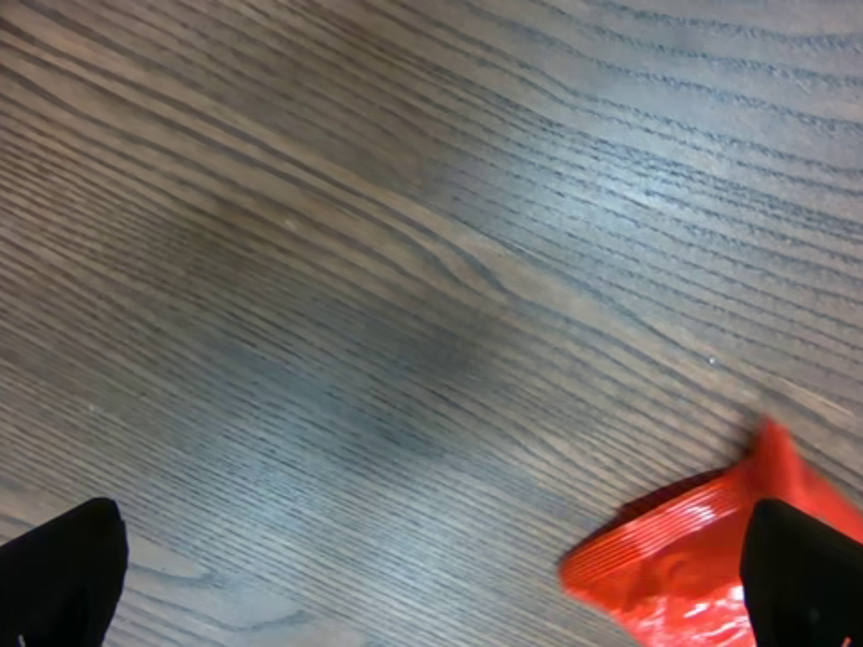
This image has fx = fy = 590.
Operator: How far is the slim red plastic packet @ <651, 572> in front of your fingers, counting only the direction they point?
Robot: 84 mm.
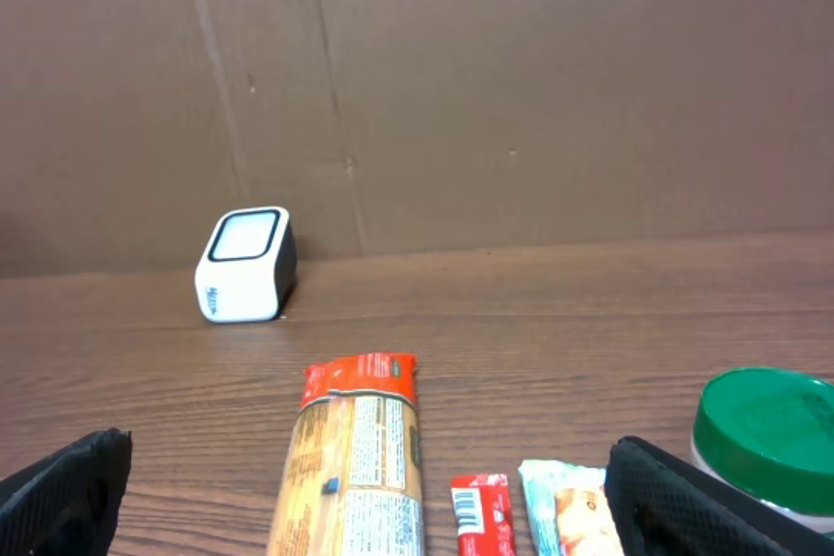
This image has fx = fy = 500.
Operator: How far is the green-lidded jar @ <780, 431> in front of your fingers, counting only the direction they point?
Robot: 93 mm.
